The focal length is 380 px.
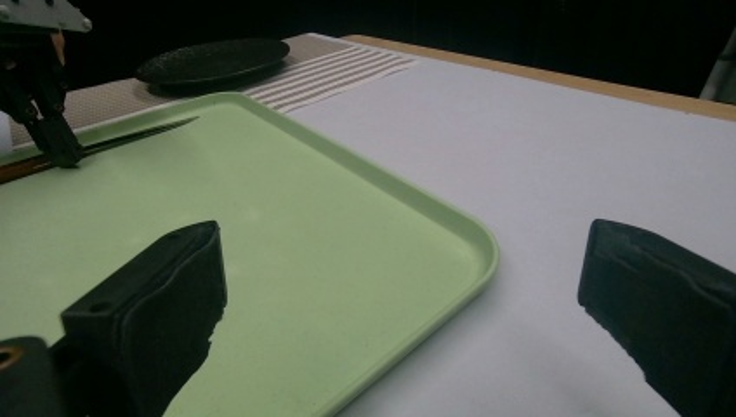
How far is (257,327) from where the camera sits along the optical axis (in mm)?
180

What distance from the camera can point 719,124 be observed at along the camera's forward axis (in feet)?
1.04

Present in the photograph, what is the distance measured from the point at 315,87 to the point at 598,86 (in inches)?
12.63

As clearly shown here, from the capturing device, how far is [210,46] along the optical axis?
595mm

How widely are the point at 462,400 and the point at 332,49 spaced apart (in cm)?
56.4

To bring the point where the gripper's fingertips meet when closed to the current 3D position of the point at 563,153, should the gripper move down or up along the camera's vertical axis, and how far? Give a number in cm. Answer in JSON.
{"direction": "up", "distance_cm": 4.9}

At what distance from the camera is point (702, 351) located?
0.06 metres

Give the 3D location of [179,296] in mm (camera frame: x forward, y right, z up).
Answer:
(70, -35, -16)

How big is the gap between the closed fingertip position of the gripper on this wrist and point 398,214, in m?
0.13

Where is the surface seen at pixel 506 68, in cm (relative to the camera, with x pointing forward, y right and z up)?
(47.1, 17.4, 17.5)

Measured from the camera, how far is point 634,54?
119.2 centimetres

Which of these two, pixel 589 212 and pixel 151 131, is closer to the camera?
pixel 589 212

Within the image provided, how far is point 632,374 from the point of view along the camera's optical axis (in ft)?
0.51

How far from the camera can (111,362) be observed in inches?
2.21

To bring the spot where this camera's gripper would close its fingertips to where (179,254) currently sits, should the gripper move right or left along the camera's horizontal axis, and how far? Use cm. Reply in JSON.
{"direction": "left", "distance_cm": 4.5}

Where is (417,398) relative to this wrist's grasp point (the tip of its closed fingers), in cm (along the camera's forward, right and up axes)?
(3.9, 1.1, -7.0)

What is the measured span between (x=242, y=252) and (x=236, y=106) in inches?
9.67

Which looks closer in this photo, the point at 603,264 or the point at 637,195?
the point at 603,264

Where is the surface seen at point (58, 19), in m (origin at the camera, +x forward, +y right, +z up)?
(0.281, -0.231, 0.141)

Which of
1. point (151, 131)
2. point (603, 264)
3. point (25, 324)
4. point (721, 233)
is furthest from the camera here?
point (151, 131)

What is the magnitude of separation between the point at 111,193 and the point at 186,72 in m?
0.30

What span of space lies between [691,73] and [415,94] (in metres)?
1.33

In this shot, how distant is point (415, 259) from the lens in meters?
0.21

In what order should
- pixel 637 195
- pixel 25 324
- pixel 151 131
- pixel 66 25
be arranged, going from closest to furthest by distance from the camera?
pixel 25 324 → pixel 637 195 → pixel 66 25 → pixel 151 131

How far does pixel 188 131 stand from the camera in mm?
374

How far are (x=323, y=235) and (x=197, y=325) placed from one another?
154 millimetres
